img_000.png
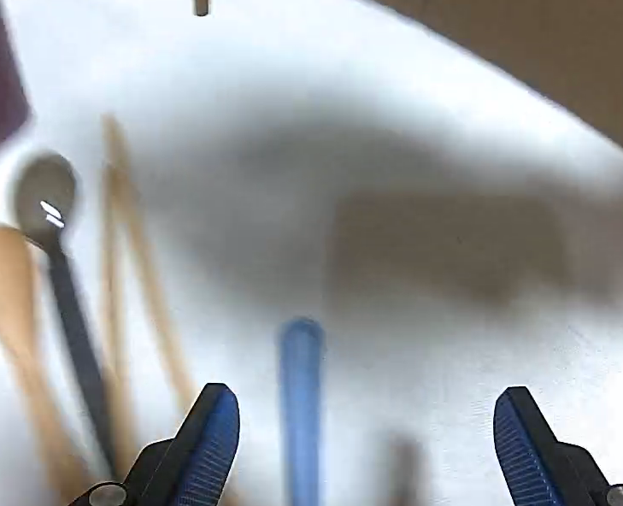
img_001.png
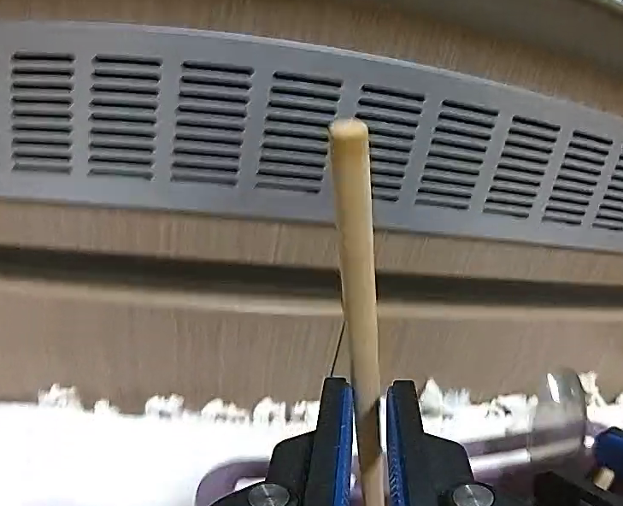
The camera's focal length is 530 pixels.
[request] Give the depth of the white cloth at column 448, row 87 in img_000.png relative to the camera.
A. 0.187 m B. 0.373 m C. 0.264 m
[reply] C
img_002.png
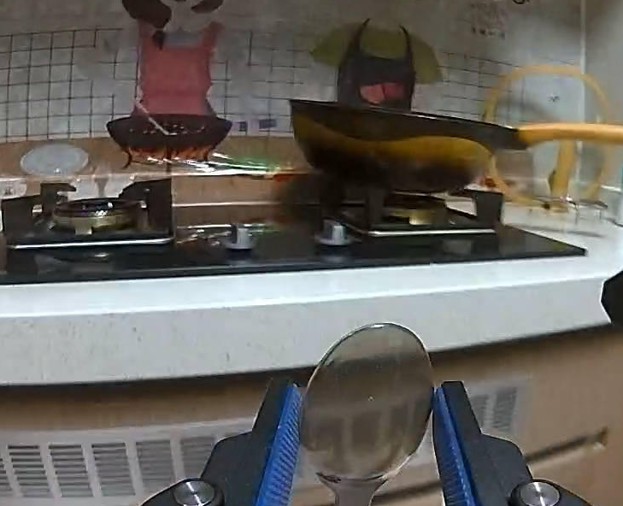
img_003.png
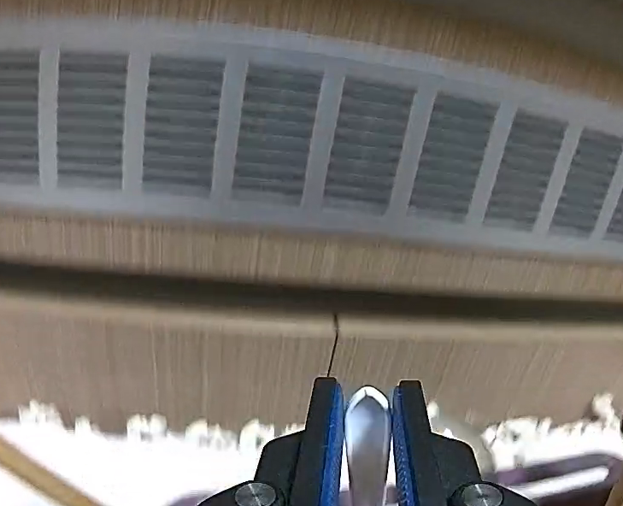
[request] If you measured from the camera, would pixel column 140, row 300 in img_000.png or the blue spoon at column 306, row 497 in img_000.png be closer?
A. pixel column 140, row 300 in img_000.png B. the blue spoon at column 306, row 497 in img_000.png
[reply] B
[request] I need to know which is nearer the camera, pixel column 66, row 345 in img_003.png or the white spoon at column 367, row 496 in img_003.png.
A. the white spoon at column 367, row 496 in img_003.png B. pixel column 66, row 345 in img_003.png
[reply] A
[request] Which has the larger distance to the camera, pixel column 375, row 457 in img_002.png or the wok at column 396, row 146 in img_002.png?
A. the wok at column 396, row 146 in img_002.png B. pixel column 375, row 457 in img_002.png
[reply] A
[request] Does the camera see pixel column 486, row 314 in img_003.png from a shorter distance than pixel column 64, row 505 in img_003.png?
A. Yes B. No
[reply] B
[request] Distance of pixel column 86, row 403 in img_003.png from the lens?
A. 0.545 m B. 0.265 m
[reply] B
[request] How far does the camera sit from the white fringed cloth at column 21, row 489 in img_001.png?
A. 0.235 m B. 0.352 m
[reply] A
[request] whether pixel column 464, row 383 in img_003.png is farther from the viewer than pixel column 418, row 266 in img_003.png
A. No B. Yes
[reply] B
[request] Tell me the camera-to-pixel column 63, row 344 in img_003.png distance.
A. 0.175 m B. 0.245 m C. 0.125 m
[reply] B
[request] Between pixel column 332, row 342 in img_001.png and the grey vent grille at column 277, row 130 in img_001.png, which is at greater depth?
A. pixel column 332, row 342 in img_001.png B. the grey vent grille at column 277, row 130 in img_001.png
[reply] A
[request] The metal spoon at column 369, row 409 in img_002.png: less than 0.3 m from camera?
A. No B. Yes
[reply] B
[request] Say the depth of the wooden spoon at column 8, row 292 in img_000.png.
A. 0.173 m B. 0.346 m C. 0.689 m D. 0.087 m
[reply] A
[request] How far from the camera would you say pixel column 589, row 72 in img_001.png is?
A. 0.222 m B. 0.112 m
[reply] A
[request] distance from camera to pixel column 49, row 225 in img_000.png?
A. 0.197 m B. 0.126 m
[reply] A
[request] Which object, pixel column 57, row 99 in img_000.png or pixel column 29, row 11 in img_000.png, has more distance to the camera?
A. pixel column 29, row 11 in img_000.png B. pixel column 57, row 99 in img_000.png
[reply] A
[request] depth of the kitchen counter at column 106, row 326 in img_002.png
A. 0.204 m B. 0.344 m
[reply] B
